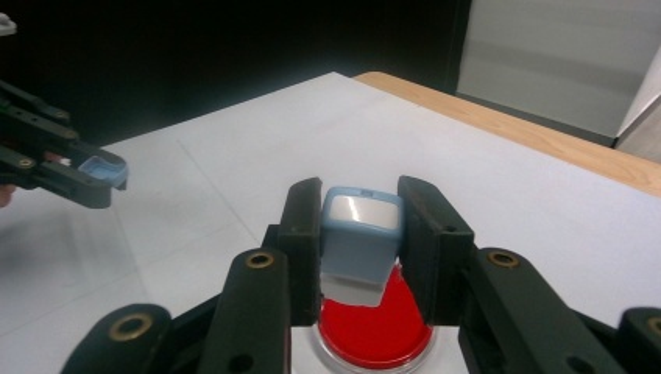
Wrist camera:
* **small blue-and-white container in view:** yes
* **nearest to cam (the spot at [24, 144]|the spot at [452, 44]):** spot at [24, 144]
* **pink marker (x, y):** no pink marker in view
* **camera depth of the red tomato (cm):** no red tomato in this image
